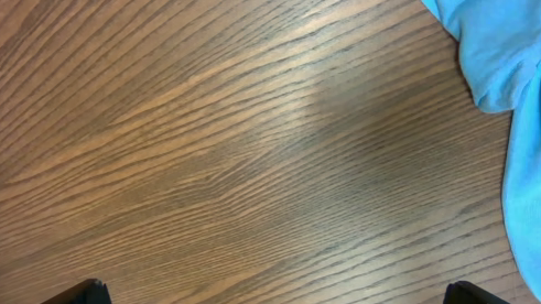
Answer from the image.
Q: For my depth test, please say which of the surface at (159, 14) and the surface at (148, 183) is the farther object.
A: surface at (148, 183)
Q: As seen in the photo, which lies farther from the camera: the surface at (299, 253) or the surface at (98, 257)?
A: surface at (98, 257)
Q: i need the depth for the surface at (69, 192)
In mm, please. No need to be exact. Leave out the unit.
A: 327
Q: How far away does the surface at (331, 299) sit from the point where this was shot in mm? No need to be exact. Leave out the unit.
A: 295
